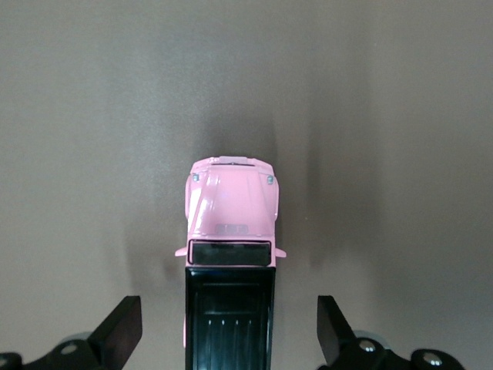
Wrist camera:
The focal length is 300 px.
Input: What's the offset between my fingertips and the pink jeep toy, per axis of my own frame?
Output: Right by 0.1 inches, up by 1.2 inches, back by 0.6 inches
